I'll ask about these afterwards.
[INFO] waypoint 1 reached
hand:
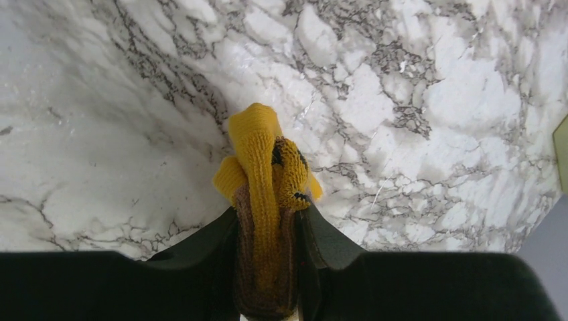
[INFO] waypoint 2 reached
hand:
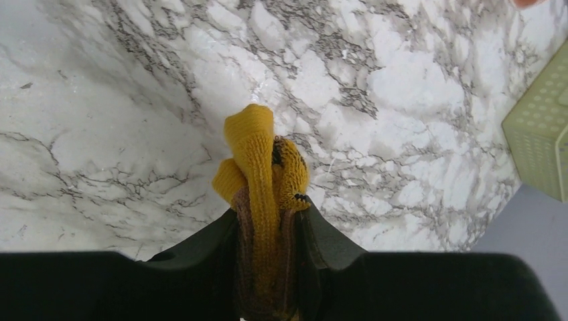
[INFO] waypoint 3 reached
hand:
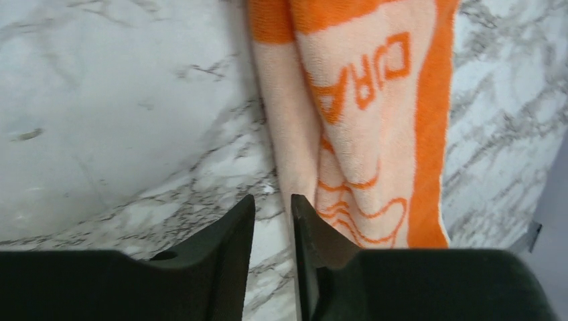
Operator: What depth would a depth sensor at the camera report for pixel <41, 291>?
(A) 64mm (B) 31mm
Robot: B
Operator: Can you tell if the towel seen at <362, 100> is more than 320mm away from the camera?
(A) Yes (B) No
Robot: B
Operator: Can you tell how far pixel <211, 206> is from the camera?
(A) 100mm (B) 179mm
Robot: B
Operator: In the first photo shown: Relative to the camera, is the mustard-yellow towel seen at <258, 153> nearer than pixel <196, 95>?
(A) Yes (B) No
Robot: A
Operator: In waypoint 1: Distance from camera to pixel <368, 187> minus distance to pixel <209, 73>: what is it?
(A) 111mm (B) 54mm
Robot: A
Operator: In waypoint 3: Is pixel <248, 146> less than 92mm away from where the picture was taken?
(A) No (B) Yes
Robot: A
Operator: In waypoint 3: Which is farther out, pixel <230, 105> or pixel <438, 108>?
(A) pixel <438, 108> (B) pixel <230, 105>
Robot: A
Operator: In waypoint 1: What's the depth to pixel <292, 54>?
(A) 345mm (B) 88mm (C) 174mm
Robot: C
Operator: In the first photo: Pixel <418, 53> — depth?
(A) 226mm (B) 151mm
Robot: A
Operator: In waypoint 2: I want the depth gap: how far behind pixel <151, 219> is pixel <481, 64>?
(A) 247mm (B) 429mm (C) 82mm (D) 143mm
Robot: D
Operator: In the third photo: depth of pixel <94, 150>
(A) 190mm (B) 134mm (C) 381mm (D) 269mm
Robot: B
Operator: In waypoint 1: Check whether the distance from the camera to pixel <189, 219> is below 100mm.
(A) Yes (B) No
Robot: B
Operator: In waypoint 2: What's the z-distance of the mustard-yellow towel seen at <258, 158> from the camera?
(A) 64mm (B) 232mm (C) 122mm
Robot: C
